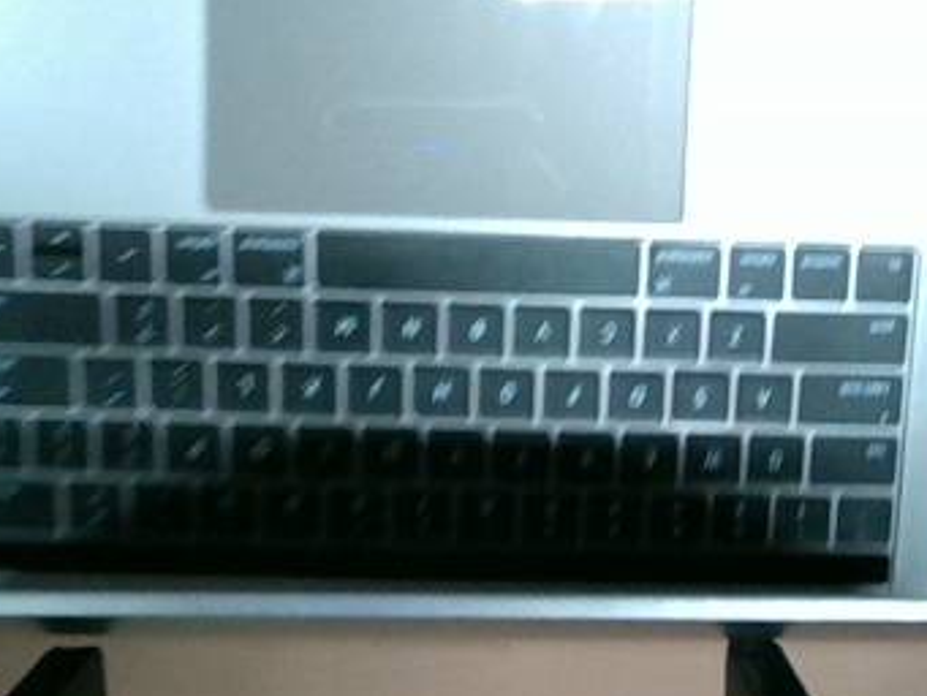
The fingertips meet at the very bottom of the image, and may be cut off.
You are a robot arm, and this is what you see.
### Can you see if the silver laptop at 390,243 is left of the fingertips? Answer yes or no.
yes

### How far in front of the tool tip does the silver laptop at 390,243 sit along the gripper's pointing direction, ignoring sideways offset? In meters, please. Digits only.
0.139

